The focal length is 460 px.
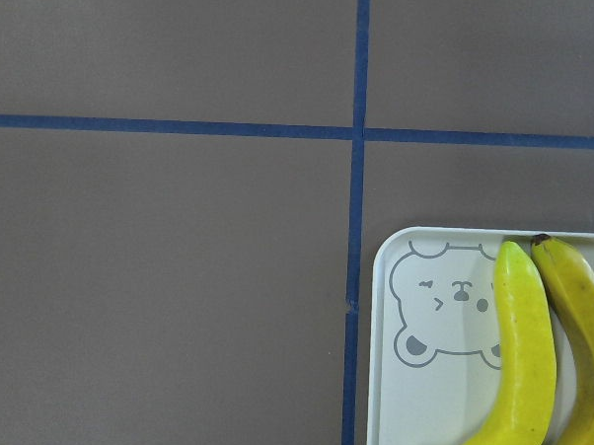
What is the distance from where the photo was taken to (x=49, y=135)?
0.36m

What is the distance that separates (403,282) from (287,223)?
4.01 inches

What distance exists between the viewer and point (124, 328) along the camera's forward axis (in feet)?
1.19

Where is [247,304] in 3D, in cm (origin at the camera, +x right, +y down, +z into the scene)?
(-3.9, 6.5, 36.2)

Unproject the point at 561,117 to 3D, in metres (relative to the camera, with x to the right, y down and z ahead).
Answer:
(0.209, -0.083, 0.359)

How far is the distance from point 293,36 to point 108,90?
0.15 meters

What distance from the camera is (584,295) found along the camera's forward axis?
32.5 cm

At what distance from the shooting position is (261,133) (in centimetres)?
36.1

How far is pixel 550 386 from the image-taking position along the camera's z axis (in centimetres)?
32.6

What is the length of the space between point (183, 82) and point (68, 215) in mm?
138

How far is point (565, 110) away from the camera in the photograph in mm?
359

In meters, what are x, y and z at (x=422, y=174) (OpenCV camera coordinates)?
(0.099, -0.038, 0.360)

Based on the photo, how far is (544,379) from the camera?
1.068 feet

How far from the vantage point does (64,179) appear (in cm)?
36.3

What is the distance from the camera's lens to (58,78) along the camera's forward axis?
1.192 ft

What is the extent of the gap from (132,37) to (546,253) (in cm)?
35.4

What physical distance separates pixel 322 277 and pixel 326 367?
71 millimetres

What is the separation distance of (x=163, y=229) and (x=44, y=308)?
0.11 meters
